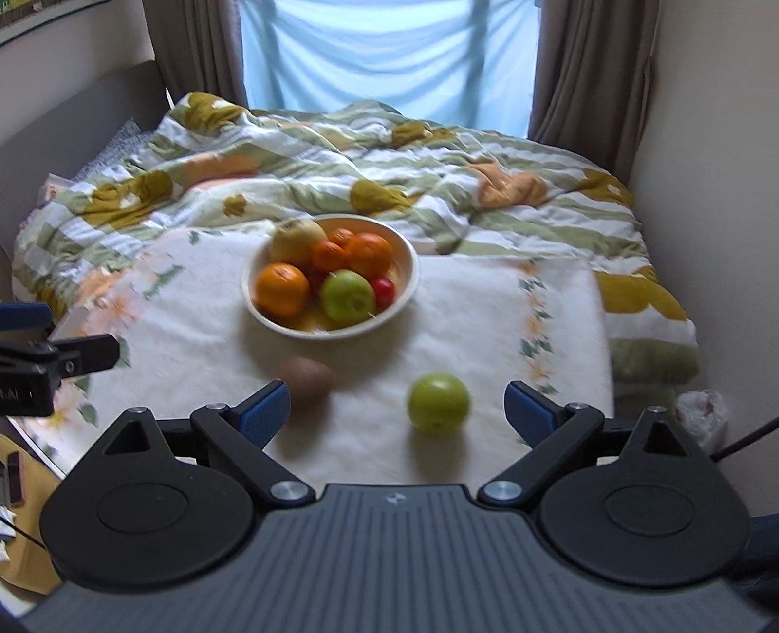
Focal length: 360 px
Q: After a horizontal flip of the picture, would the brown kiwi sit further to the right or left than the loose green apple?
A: right
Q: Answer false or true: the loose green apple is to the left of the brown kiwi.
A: false
